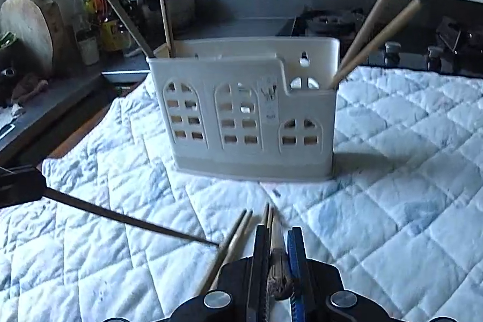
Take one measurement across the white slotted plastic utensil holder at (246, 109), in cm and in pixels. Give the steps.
Physical size ≈ 15.5 cm
Edge pixels: (242, 178), (244, 38)
Apparent size = √((244 − 242)² + (178 − 38)²) = 140 px
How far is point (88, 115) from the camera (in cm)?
78.6
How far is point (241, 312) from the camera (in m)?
0.08
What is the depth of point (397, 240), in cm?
28.8
